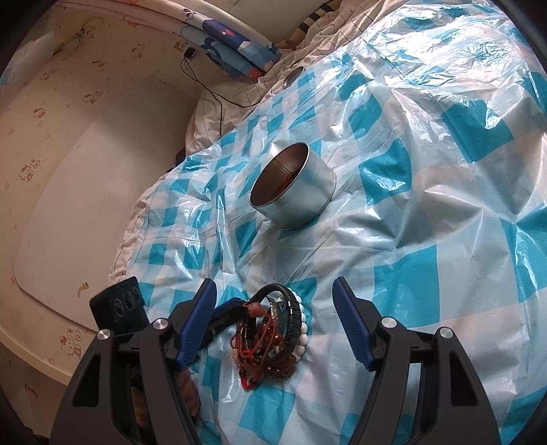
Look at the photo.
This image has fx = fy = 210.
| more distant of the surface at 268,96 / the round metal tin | the surface at 268,96 |
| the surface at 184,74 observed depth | 90.0 cm |
